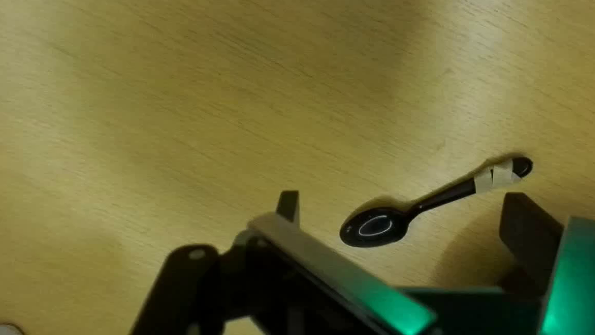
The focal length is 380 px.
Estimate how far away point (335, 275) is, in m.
0.09
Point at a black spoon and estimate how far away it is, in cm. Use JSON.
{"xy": [437, 201], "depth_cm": 28.9}
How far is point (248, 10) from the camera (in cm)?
25.7
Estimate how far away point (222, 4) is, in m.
0.26
